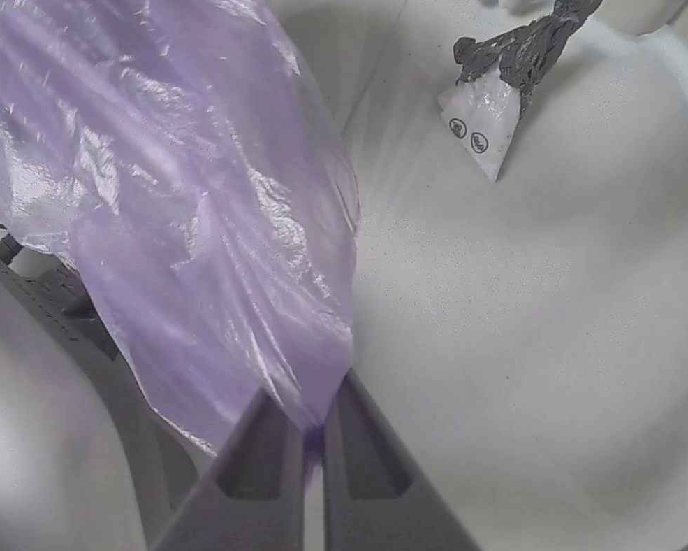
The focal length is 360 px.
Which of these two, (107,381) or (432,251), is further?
(432,251)

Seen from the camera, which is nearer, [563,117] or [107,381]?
[107,381]

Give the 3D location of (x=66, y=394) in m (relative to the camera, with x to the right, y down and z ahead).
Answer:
(-0.154, 0.078, 0.175)

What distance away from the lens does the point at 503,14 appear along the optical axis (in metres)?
0.397

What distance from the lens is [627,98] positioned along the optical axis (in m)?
0.397

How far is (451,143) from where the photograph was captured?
395 mm

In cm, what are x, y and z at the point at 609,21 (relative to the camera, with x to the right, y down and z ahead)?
(39.9, -33.0, 36.7)

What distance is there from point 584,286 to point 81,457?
0.482m

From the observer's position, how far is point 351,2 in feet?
1.316

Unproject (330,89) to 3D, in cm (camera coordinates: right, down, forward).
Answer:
(-1.4, -22.5, 40.1)

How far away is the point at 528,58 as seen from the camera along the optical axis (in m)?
0.250

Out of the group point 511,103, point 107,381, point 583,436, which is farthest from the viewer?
point 583,436

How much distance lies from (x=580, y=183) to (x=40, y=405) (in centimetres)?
54.3

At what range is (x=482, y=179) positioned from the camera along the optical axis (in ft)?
1.295

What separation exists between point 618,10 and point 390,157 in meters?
0.404

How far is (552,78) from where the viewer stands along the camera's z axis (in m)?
0.398

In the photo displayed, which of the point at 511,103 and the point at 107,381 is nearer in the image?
the point at 107,381

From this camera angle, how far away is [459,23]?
1.309 ft

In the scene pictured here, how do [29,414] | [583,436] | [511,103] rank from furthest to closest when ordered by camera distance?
[583,436] → [511,103] → [29,414]

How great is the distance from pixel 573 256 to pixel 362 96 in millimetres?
316

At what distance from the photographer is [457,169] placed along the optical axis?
0.395 meters

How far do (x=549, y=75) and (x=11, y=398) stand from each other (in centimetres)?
61.8
